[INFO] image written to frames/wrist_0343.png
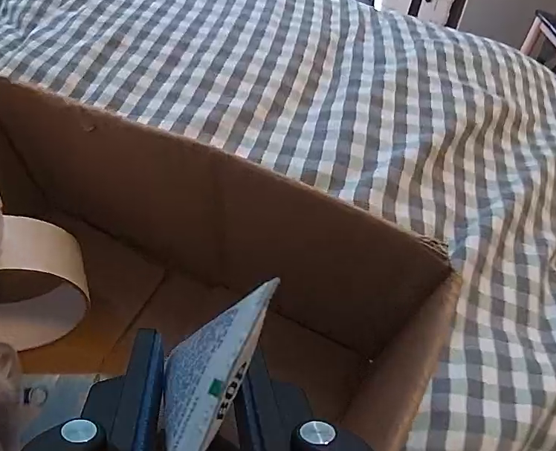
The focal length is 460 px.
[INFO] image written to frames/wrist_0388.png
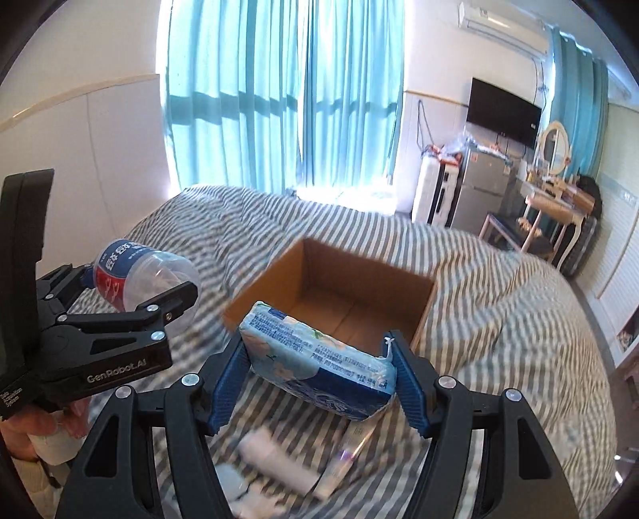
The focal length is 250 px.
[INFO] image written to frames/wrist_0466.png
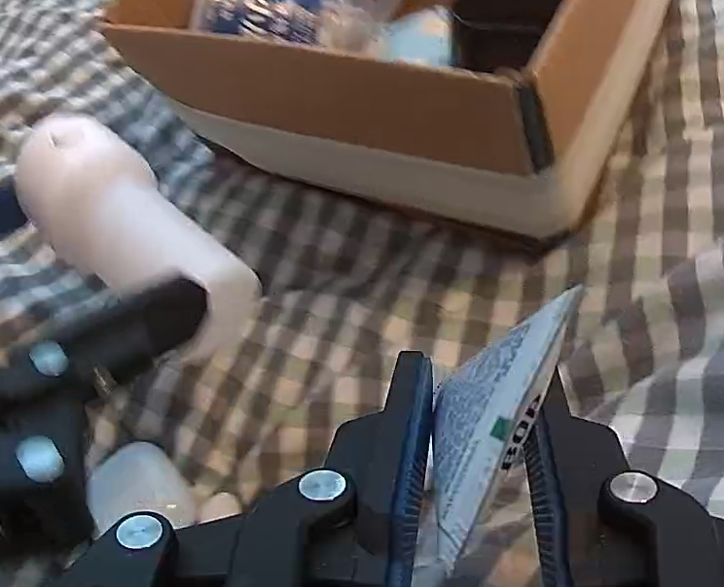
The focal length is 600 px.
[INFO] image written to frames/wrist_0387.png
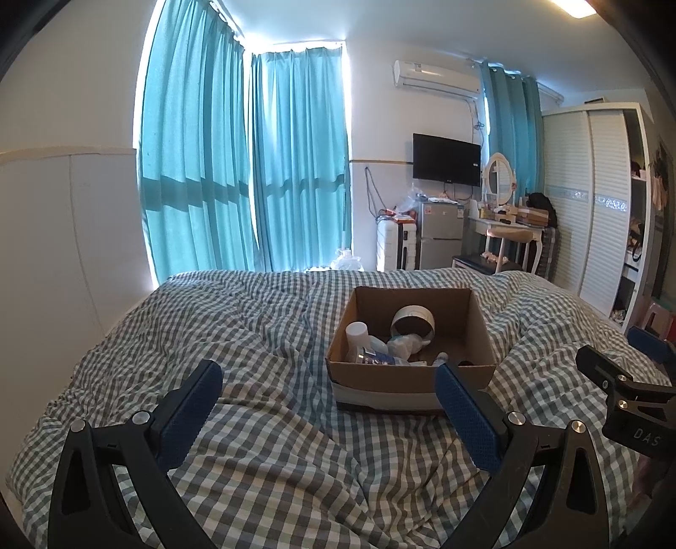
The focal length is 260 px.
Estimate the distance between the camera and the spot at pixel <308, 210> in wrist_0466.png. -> ~284 mm
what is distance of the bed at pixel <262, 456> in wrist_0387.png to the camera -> ~206 mm
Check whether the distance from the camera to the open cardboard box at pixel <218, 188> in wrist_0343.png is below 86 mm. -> no
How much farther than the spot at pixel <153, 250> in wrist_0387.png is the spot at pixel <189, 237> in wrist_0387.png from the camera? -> ~258 mm
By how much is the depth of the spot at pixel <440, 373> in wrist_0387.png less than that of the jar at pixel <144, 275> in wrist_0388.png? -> 32 mm
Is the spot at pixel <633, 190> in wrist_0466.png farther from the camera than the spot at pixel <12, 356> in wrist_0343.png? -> yes
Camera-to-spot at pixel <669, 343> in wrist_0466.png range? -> ~166 mm
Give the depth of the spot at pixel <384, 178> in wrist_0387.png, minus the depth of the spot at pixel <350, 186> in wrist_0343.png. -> 1928 mm
